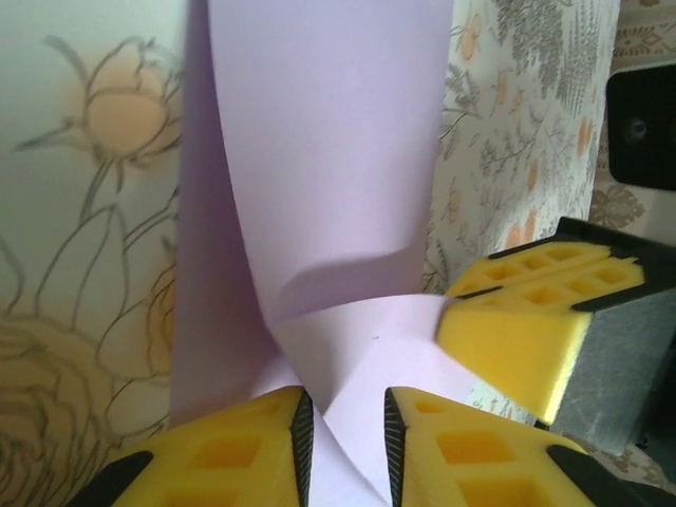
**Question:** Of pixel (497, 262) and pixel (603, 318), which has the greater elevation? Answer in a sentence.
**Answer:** It's pixel (603, 318).

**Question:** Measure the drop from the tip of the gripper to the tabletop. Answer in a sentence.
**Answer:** I'd estimate 0.020 m.

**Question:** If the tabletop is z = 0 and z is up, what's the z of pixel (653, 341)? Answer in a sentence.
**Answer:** It's 0.074 m up.

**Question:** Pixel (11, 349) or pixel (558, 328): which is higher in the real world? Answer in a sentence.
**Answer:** Pixel (558, 328) is higher.

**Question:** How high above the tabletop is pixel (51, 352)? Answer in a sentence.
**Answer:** Its height is 0.000 m.

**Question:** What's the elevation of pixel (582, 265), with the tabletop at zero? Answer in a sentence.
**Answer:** It's 0.052 m up.

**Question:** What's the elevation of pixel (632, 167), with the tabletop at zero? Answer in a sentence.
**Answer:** Its height is 0.059 m.

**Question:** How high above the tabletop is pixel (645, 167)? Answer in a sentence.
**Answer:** It's 0.063 m up.

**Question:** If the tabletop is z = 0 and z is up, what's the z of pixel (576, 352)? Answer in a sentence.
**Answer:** Its height is 0.058 m.

